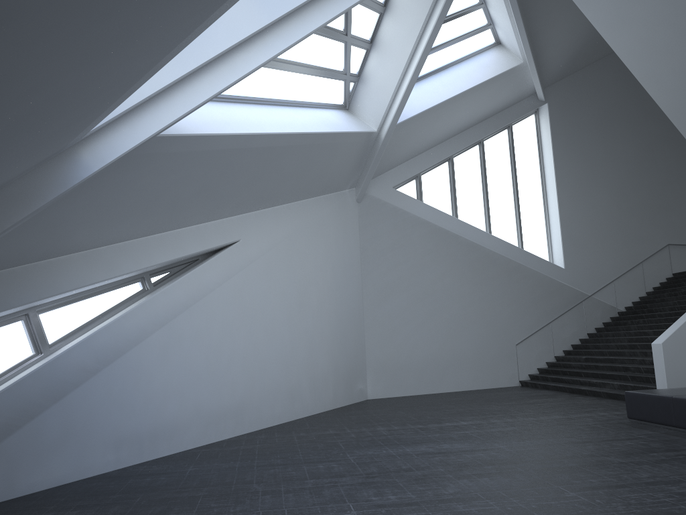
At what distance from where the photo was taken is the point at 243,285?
11.4 meters

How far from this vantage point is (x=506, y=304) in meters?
18.8

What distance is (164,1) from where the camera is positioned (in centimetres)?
272

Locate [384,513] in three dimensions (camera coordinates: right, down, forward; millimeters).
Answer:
(375, 2329, 5414)

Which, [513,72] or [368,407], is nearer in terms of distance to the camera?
[368,407]

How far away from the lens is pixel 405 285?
17.4 m

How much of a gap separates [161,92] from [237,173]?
10.8 feet

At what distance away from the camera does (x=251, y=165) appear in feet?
35.8

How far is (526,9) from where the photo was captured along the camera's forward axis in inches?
624

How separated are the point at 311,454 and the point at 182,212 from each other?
448 cm

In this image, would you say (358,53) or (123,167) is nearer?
(123,167)

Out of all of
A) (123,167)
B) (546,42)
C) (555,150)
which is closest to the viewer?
(123,167)

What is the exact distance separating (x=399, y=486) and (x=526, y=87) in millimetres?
16573

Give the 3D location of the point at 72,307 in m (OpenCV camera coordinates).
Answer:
(-3.95, 0.73, 8.67)

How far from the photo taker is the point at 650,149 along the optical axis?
2262 centimetres

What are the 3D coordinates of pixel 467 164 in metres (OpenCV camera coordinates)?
(4.16, -3.09, 19.80)

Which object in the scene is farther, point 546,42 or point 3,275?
point 546,42

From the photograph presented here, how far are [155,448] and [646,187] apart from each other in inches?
795

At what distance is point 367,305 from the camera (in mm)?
16853

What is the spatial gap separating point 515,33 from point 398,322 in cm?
871

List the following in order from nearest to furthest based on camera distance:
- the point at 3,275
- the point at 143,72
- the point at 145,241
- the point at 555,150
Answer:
the point at 143,72, the point at 3,275, the point at 145,241, the point at 555,150

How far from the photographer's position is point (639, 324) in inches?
725

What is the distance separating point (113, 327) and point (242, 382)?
10.6 feet
